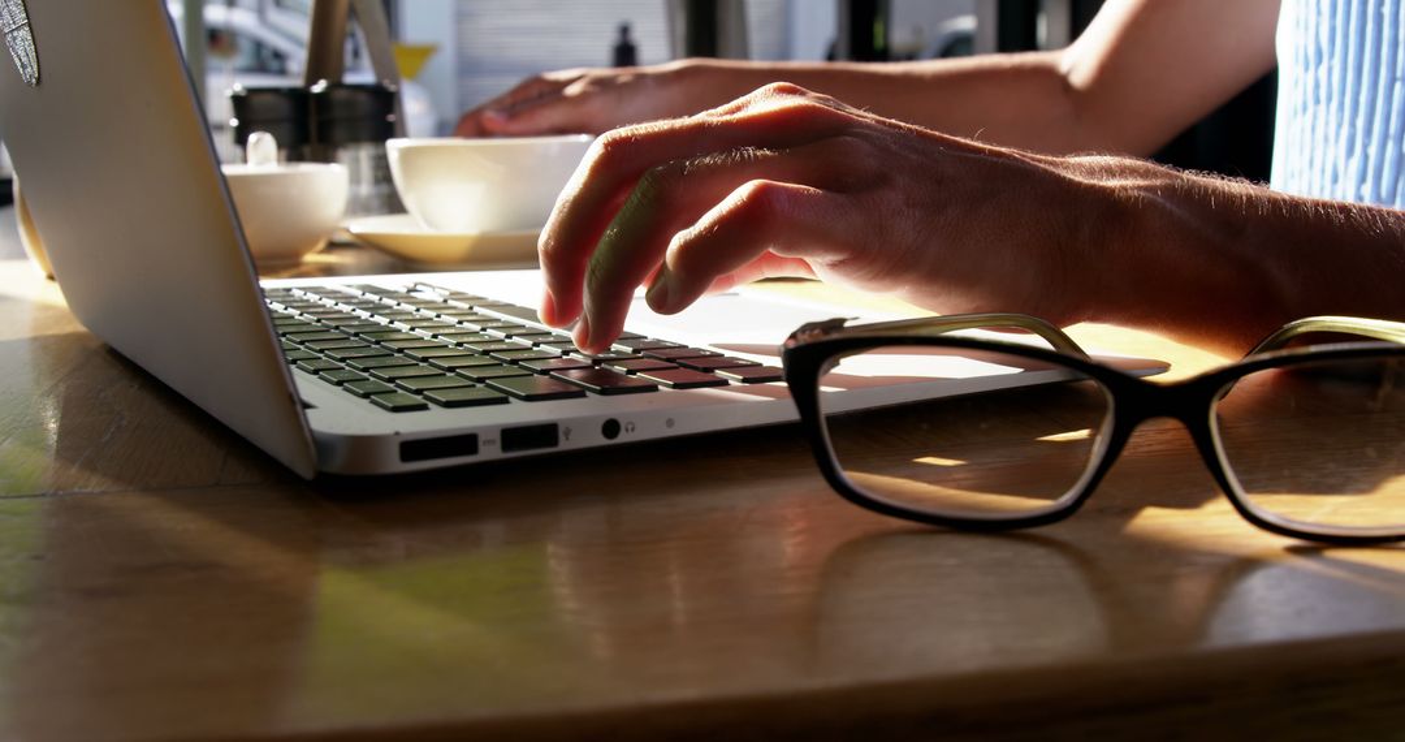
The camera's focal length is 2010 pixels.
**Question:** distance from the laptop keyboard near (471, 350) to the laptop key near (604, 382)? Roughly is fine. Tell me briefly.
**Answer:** Estimated: 58 millimeters.

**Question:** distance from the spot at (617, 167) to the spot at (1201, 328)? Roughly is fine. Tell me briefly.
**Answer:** Estimated: 189 millimeters.

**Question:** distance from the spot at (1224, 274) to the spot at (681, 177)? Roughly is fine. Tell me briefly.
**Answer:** Estimated: 182 millimeters.

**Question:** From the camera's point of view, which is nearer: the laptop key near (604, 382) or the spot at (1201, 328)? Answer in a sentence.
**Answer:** It looks like the laptop key near (604, 382) is nearer.

